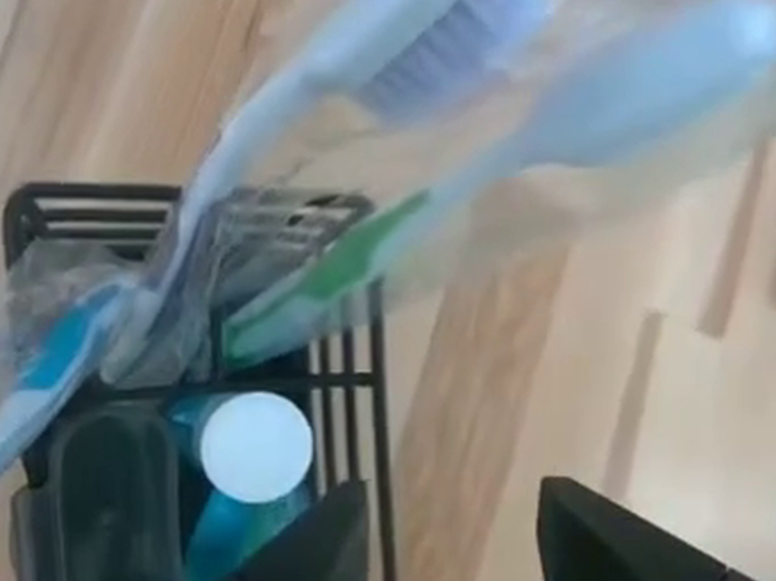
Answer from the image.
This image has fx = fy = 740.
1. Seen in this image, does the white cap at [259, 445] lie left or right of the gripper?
left
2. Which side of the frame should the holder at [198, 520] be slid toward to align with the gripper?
right
